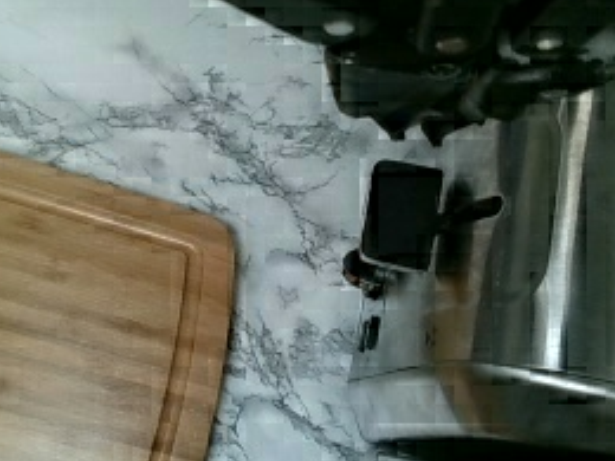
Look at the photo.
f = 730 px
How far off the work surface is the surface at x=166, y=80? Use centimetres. 0.0 centimeters.
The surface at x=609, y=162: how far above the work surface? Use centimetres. 18.7 centimeters.
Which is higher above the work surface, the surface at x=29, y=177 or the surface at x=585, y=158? The surface at x=585, y=158.
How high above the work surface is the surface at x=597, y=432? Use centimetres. 18.1 centimeters.
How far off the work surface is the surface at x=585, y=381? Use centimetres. 18.4 centimeters.
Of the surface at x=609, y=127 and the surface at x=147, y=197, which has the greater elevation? The surface at x=609, y=127.
